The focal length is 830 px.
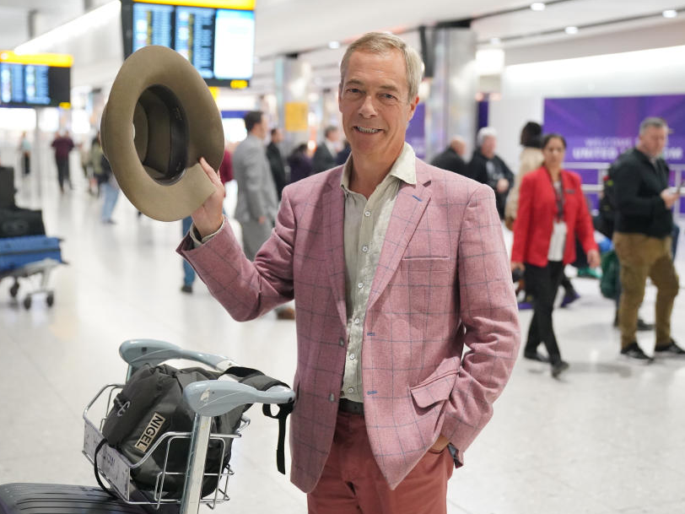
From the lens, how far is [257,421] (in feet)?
15.1

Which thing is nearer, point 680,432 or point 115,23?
point 680,432

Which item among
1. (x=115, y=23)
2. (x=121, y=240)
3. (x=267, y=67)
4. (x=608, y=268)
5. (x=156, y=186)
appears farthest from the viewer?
(x=267, y=67)

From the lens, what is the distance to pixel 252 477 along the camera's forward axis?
3.82 m

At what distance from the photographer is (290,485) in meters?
3.75

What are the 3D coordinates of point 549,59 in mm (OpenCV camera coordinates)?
(4600, -4384, 18361)

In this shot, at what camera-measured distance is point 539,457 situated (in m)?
4.16

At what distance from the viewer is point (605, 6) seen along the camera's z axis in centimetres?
1358

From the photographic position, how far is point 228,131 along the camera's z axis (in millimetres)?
41623

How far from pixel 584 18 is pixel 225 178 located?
24.4 ft

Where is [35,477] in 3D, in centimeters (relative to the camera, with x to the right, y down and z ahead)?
(-138, 99, 375)

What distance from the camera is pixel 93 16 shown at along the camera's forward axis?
1284 centimetres

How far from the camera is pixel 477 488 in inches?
148

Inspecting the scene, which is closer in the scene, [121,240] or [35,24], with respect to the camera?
[121,240]

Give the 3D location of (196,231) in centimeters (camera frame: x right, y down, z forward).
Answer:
(-32, -5, 181)

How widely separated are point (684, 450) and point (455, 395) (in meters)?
3.04

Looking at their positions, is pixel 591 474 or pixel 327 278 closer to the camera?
pixel 327 278

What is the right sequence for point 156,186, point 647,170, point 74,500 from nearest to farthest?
1. point 156,186
2. point 74,500
3. point 647,170

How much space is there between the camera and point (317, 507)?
1919 millimetres

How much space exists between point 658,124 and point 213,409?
4.95 metres

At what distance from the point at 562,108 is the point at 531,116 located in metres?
1.31

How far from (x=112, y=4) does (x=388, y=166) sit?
10417 mm

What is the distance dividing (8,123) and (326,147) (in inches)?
1130
